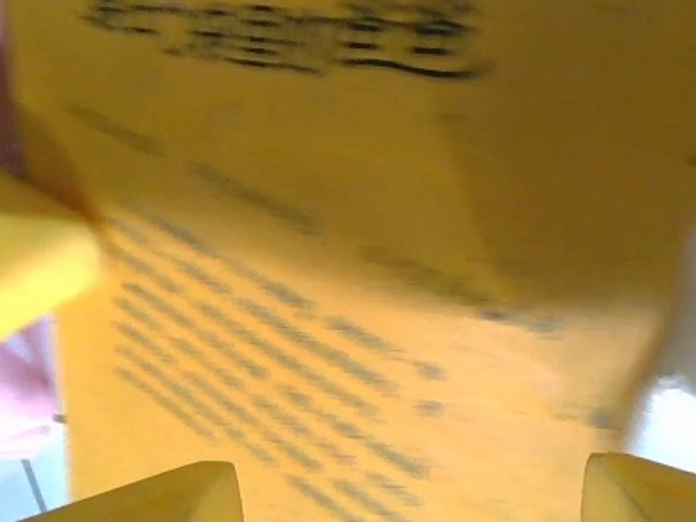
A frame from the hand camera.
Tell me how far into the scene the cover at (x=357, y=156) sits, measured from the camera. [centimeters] 10.8 centimeters.
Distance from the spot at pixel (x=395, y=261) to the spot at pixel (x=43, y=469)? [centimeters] 23.1 centimeters.
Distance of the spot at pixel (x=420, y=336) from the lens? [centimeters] 11.4 centimeters.
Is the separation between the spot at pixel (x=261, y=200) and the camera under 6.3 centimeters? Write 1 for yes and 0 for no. 0
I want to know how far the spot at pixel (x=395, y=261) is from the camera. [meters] 0.111 meters.
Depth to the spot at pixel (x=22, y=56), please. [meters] 0.153 meters.
